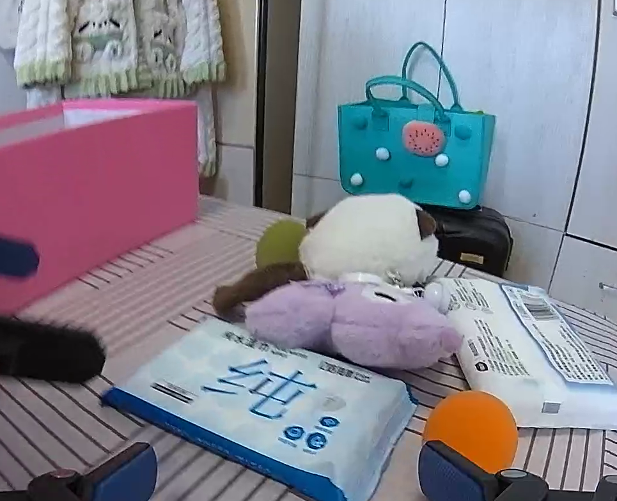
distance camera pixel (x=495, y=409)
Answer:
16.9cm.
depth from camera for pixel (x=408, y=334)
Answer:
20.5cm.
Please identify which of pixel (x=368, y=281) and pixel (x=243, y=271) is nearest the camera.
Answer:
Pixel (x=368, y=281).
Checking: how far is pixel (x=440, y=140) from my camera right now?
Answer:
90.3cm.
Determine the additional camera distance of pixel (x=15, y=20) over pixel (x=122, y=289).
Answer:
92.9cm.
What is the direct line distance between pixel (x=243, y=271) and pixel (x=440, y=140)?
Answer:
67.7cm.
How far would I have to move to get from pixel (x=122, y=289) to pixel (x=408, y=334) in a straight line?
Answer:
20.2cm.
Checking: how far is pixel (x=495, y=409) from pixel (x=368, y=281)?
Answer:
10.1cm.
